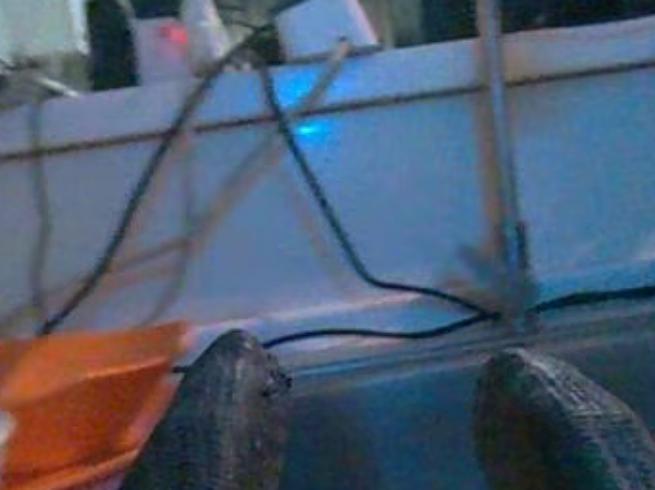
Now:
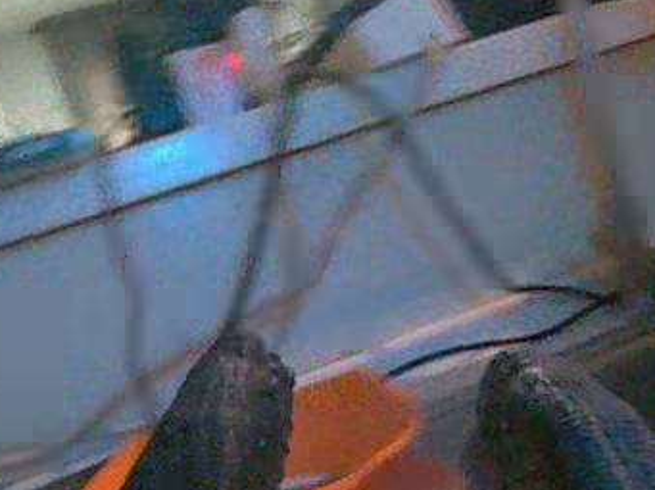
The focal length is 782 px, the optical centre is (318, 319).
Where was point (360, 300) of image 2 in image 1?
[245, 272]
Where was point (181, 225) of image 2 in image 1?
[94, 175]
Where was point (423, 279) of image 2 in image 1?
[307, 265]
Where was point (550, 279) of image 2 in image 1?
[425, 288]
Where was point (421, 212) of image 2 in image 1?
[314, 203]
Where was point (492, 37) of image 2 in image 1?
[402, 52]
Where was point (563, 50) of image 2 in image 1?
[469, 75]
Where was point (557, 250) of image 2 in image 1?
[440, 263]
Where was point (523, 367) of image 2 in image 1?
on the gripper
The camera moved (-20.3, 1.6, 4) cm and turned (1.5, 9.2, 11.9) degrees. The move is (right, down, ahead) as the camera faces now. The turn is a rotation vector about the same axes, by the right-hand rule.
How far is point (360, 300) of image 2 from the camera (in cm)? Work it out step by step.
In image 1: (245, 272)
Lens distortion: small
Corrected for the turn = (245, 272) rotated by (-1.5, -9.2, -11.9) degrees = (110, 321)
Disparity in x = 110 - 360 = -250 px
Pixels from centre = 110 - 318 = -208 px
Depth = (focal length · move right - pixels from centre · move ahead) / disparity = (782 · (-20.3) - (-208) · 4) / (-250) = (-15874.6 - (-832)) / (-250) = -15042.6 / (-250) = 60.2 cm
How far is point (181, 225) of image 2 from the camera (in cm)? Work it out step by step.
In image 1: (94, 175)
Lens distortion: small
Corrected for the turn = (94, 175) rotated by (-1.5, -9.2, -11.9) degrees = (-73, 253)
Disparity in x = -73 - 181 = -254 px
Pixels from centre = -73 - 318 = -391 px
Depth = (focal length · move right - pixels from centre · move ahead) / disparity = (782 · (-20.3) - (-391) · 4) / (-254) = (-15874.6 - (-1564)) / (-254) = -14310.6 / (-254) = 56.3 cm
